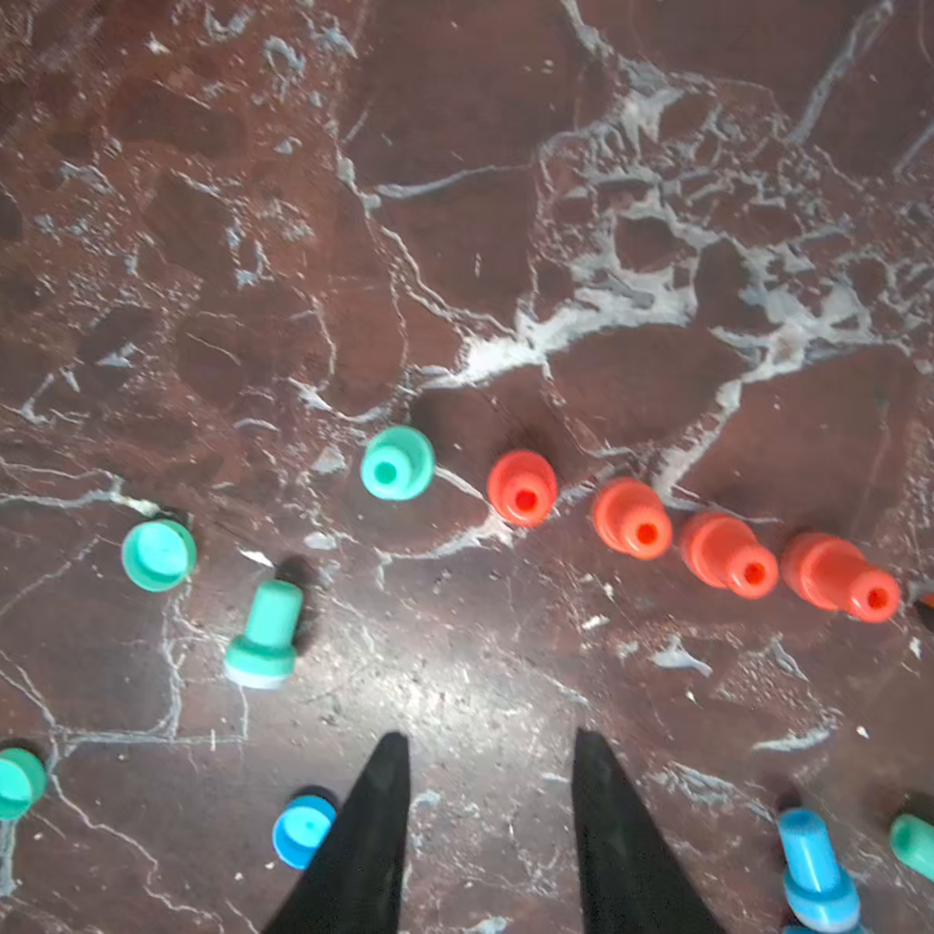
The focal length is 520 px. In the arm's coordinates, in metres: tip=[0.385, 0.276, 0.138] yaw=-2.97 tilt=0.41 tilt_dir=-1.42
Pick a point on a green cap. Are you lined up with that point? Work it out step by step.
Green cap: at (5, 776)
Going straight down, the gripper lands at: (489, 574)
Error right in the image ≈ -0.212 m
Error up in the image ≈ -0.085 m
Image right, in the arm's axes = (cos(yaw), sin(yaw)) = (cos(-2.97), sin(-2.97)) = (-0.985, -0.171)
Image up, in the arm's axes = (-sin(yaw), cos(yaw)) = (0.171, -0.985)
Move = error right × image right + error up × image up = -0.212 × (-0.985, -0.171) + (-0.085) × (0.171, -0.985) = (0.194, 0.120) m
New position = tip + move = (0.385, 0.276) + (0.194, 0.120) = (0.579, 0.396) m
Distance to move = √(0.194² + 0.120²) = 0.228 m
Lined up (within 0.02 m)? 0.228 ≥ 0.02, so no
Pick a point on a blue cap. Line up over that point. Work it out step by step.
Blue cap: at (301, 828)
Going straight down, the gripper lands at: (489, 574)
Error right in the image ≈ -0.082 m
Error up in the image ≈ -0.106 m
Image right, in the arm's axes = (cos(yaw), sin(yaw)) = (cos(-2.97), sin(-2.97)) = (-0.985, -0.171)
Image up, in the arm's axes = (-sin(yaw), cos(yaw)) = (0.171, -0.985)
Move = error right × image right + error up × image up = -0.082 × (-0.985, -0.171) + (-0.106) × (0.171, -0.985) = (0.063, 0.118) m
New position = tip + move = (0.385, 0.276) + (0.063, 0.118) = (0.448, 0.394) m
Distance to move = √(0.063² + 0.118²) = 0.134 m
Lined up before moving (within 0.02 m)? 0.134 ≥ 0.02, so no
